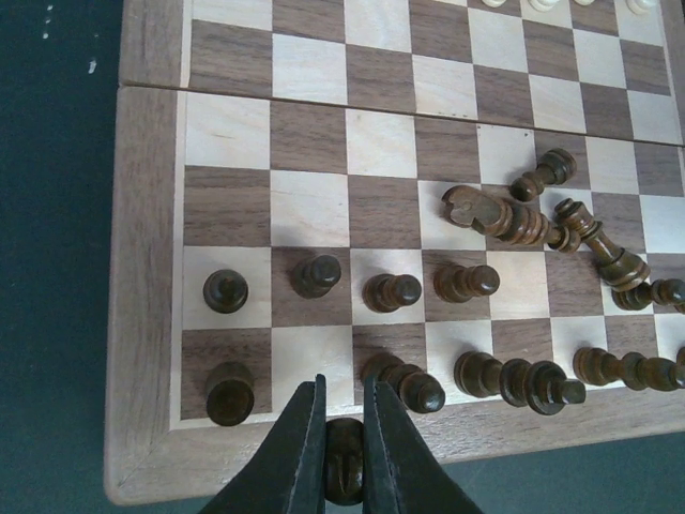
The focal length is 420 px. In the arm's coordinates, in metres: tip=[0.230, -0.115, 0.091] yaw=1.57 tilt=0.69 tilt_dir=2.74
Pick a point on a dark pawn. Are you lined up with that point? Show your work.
Dark pawn: at (229, 384)
Spot straight below the gripper: (346, 405)
Error right in the image ≈ -0.025 m
Error up in the image ≈ 0.002 m
Image right, in the arm's axes = (cos(yaw), sin(yaw)) = (cos(1.57), sin(1.57)) = (0.001, 1.000)
Image up, in the arm's axes = (-sin(yaw), cos(yaw)) = (-1.000, 0.001)
Move = error right × image right + error up × image up = -0.025 × (0.001, 1.000) + 0.002 × (-1.000, 0.001) = (-0.002, -0.025) m
New position = tip + move = (0.230, -0.115) + (-0.002, -0.025) = (0.228, -0.140) m
Length of the move = √((-0.002)² + (-0.025)²) = 0.025 m
Lined up (within 0.02 m)? 0.025 ≥ 0.02, so no
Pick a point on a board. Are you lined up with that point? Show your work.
Board: at (250, 182)
Spot straight below the gripper: (346, 405)
Error right in the image ≈ -0.020 m
Error up in the image ≈ 0.072 m
Image right, in the arm's axes = (cos(yaw), sin(yaw)) = (cos(1.57), sin(1.57)) = (0.001, 1.000)
Image up, in the arm's axes = (-sin(yaw), cos(yaw)) = (-1.000, 0.001)
Move = error right × image right + error up × image up = -0.020 × (0.001, 1.000) + 0.072 × (-1.000, 0.001) = (-0.072, -0.020) m
New position = tip + move = (0.230, -0.115) + (-0.072, -0.020) = (0.158, -0.135) m
Length of the move = √((-0.072)² + (-0.020)²) = 0.075 m
Lined up (within 0.02 m)? 0.075 ≥ 0.02, so no
